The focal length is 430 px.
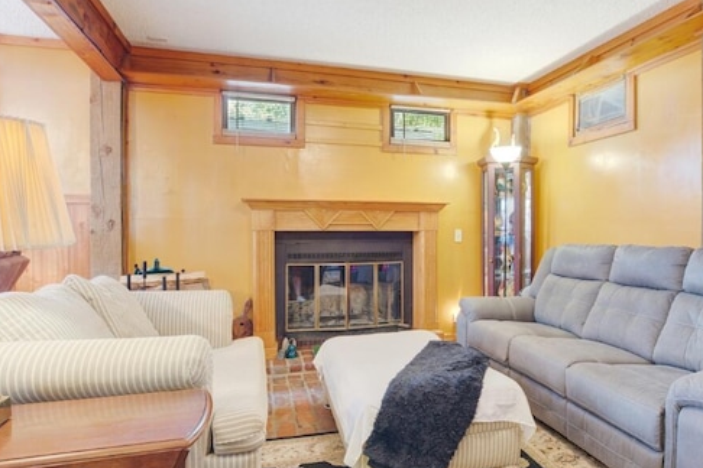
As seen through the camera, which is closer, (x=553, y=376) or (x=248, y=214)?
(x=553, y=376)

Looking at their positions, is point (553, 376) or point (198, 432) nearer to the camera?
point (198, 432)

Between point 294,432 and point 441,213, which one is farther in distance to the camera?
point 441,213

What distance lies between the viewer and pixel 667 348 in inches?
89.1

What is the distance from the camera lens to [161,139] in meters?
3.91

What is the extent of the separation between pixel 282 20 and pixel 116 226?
83.3 inches

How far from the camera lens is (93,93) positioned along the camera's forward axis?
3.68 metres

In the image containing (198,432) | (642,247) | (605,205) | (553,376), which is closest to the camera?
(198,432)

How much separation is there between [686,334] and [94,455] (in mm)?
2658

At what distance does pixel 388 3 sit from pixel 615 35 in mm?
1793

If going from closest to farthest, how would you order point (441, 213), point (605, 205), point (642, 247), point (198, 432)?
point (198, 432) → point (642, 247) → point (605, 205) → point (441, 213)

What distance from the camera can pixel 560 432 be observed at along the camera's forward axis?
2302 millimetres

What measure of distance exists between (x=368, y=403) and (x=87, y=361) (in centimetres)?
105

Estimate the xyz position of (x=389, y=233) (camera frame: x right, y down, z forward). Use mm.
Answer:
(400, -5, 4378)

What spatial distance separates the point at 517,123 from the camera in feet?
14.5

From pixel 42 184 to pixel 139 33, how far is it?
2796 millimetres

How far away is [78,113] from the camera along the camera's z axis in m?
3.81

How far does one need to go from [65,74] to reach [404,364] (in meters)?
3.64

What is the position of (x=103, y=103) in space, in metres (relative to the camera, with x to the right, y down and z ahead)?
(-2.01, -1.07, 3.68)

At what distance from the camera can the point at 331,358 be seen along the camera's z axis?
249 cm

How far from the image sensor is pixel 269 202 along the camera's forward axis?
3.94 metres

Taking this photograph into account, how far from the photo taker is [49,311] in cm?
162

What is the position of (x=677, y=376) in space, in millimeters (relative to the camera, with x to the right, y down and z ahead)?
(1620, 707, 2044)
